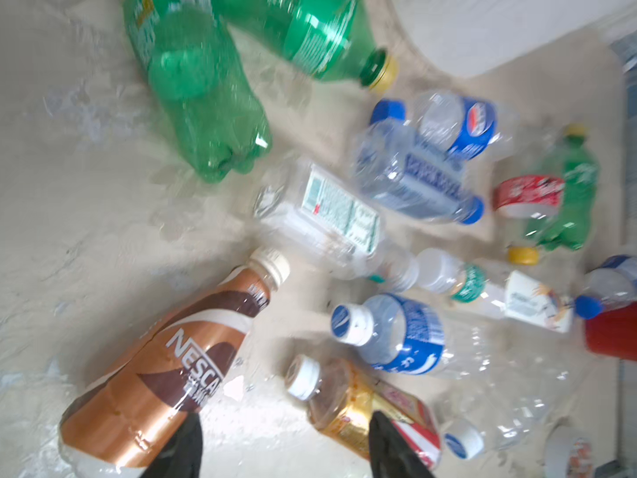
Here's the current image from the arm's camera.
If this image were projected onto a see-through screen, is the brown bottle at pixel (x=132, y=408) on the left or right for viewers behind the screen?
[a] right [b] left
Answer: [a] right
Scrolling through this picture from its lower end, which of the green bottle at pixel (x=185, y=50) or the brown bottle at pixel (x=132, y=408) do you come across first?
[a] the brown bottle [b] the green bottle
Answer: [a] the brown bottle
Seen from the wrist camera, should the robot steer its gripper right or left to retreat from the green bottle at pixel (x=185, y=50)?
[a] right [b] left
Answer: [a] right
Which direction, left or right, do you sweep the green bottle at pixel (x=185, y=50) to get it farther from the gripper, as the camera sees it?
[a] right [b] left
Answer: [b] left
